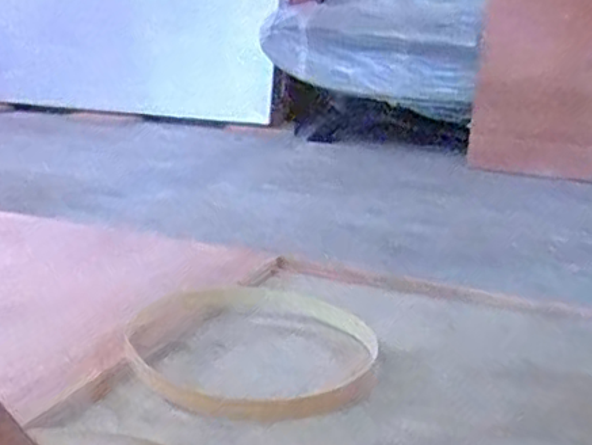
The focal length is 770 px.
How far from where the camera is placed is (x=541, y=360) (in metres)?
0.842

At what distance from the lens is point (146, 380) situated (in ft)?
2.301

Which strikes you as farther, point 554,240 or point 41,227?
point 554,240

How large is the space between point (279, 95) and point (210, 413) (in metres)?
2.314

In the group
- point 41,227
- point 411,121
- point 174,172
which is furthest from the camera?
point 411,121

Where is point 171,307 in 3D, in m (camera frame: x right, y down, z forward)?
(-0.142, 0.096, 0.872)

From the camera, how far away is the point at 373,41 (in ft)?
8.833

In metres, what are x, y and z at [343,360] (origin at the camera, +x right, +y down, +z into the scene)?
(0.049, 0.141, 0.789)

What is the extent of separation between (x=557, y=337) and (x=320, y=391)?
317mm

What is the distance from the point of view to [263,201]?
6.262 ft

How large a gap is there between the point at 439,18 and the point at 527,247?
138.9 centimetres

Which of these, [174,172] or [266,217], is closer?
[266,217]

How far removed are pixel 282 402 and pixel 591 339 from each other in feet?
1.308

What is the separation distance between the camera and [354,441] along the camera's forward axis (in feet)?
2.132

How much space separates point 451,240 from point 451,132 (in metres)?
0.960

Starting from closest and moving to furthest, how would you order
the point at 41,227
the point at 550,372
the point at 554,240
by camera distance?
the point at 550,372
the point at 41,227
the point at 554,240

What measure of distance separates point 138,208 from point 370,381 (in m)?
1.027

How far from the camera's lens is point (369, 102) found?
2.692 meters

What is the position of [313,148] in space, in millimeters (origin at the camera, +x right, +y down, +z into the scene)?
(61, -256, 2653)

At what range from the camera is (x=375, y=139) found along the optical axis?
2.634 meters

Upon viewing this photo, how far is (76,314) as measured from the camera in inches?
36.56

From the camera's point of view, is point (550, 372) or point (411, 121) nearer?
point (550, 372)

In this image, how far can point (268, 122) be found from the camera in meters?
2.909
